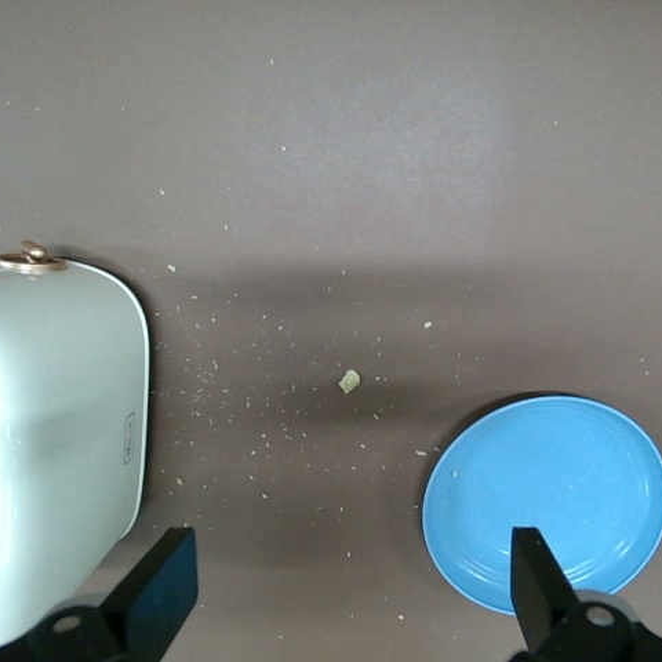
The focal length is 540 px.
Would someone who claims the white toaster at x=42, y=440 lies right of the image centre be mistaken?
[1] no
[2] yes
Answer: [2] yes
Which half of the photo could you skip when looking for the white toaster at x=42, y=440, left or right?
[1] left
[2] right
Answer: [2] right
